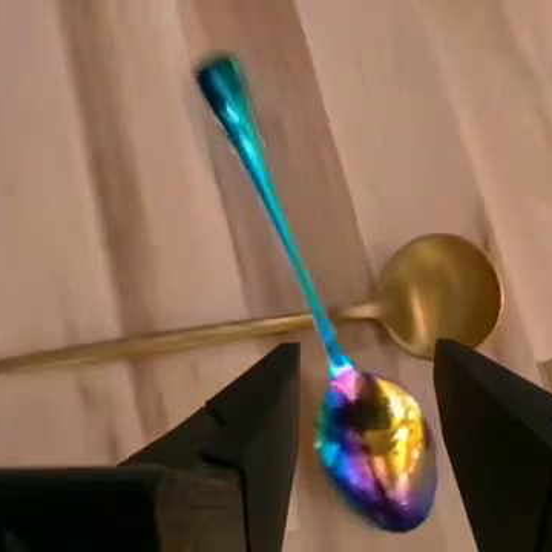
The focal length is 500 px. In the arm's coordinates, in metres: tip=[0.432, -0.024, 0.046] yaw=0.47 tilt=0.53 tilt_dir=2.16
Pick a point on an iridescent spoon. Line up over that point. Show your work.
Iridescent spoon: at (350, 414)
Going straight down, the gripper lands at: (365, 361)
Error right in the image ≈ -0.005 m
Error up in the image ≈ -0.016 m
Image right, in the arm's axes = (cos(yaw), sin(yaw)) = (cos(0.47), sin(0.47)) = (0.892, 0.453)
Image up, in the arm's axes = (-sin(yaw), cos(yaw)) = (-0.453, 0.892)
Move = error right × image right + error up × image up = -0.005 × (0.892, 0.453) + (-0.016) × (-0.453, 0.892) = (0.003, -0.017) m
New position = tip + move = (0.432, -0.024) + (0.003, -0.017) = (0.435, -0.041) m
Distance to move = √(0.003² + (-0.017)²) = 0.017 m
Lined up already (within 0.02 m)? 0.017 < 0.02, so yes
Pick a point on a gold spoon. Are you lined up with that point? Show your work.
Gold spoon: at (437, 295)
Going straight down, the gripper lands at: (365, 361)
Error right in the image ≈ 0.022 m
Error up in the image ≈ 0.020 m
Image right, in the arm's axes = (cos(yaw), sin(yaw)) = (cos(0.47), sin(0.47)) = (0.892, 0.453)
Image up, in the arm's axes = (-sin(yaw), cos(yaw)) = (-0.453, 0.892)
Move = error right × image right + error up × image up = 0.022 × (0.892, 0.453) + 0.020 × (-0.453, 0.892) = (0.011, 0.028) m
New position = tip + move = (0.432, -0.024) + (0.011, 0.028) = (0.443, 0.004) m
Distance to move = √(0.011² + 0.028²) = 0.030 m
Lined up (within 0.02 m)? 0.030 ≥ 0.02, so no
